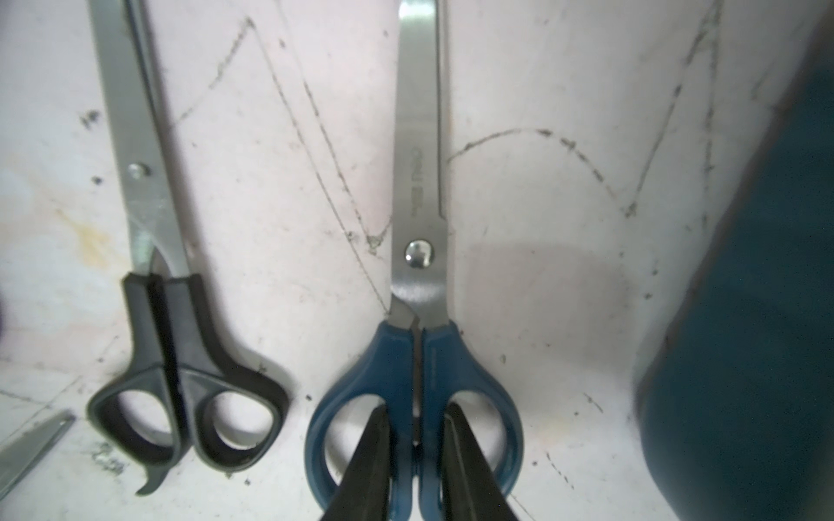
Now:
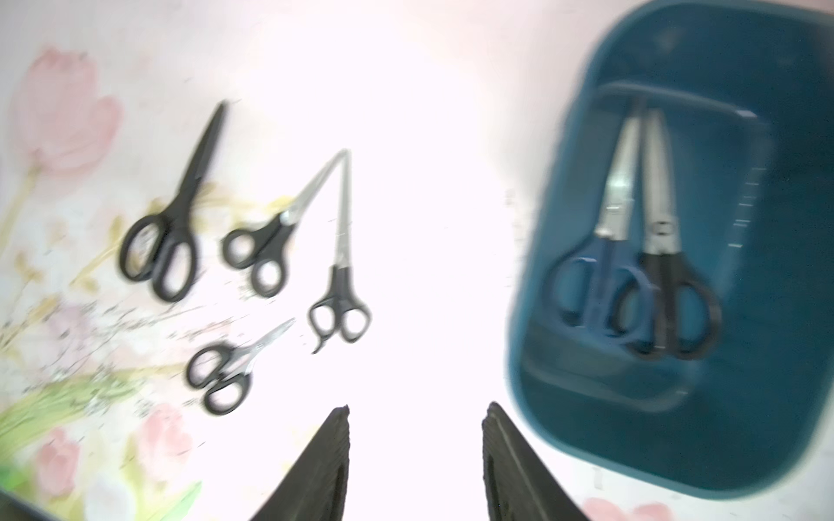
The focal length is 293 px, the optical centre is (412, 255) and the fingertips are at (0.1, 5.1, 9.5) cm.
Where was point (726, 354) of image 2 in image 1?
out of view
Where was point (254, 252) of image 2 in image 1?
out of view
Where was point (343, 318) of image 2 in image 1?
[203, 413]
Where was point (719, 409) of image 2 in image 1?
out of view
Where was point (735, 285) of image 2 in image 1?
out of view
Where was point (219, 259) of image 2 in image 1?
out of view
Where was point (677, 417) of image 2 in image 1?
out of view
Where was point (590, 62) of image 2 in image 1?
out of view
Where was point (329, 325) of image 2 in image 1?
[165, 435]
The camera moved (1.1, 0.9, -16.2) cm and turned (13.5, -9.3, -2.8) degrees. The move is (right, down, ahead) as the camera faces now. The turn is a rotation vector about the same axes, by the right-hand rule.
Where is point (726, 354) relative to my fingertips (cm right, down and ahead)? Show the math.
Same point in image 1: out of view, so can't triangulate
Depth: about 20.0 cm
Right of the camera: about 21.5 cm
Down from the camera: about 6.3 cm
From the fingertips = (right, down, depth) - fingertips = (21.5, 6.3, 20.0) - (0.1, 5.1, 9.5) = (21.4, 1.2, 10.5) cm
Is that point where the fingertips would close? no
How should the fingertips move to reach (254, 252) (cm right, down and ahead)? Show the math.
Same point in image 1: out of view, so can't triangulate
Depth: about 25.0 cm
Right of the camera = (x - centre x) * depth / focal length = (254 - 412) * 25.0 / 293 = -13.5 cm
Down from the camera = (y - centre y) * depth / focal length = (252 - 255) * 25.0 / 293 = -0.3 cm
From the fingertips = (right, down, depth) - fingertips = (-13.5, -0.3, 25.0) - (0.1, 5.1, 9.5) = (-13.6, -5.4, 15.5) cm
Is that point where the fingertips would close? no
